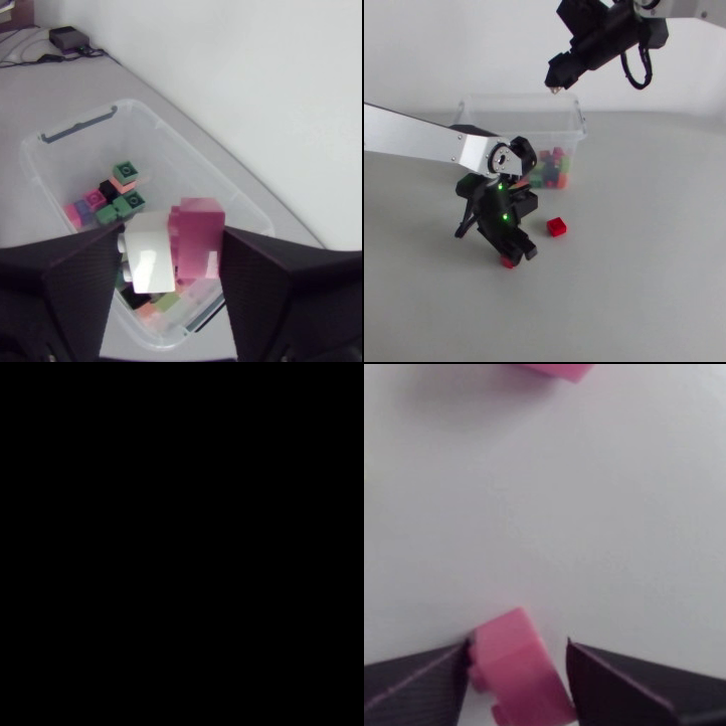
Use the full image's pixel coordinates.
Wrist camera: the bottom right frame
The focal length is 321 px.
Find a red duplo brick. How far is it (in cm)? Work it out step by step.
Position in the image: (520, 675)
Opposite edges: (487, 693), (551, 661)
Apparent size = sqrt((551 - 487)^2 + (693 - 661)^2) = 72 px
Actual size: about 2.2 cm
Distance from the camera = focal length * actual size / apparent size = 321 * 2.2 / 72 = 9.8 cm
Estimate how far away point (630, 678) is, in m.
0.07
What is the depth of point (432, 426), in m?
0.10
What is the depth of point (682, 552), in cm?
12.1
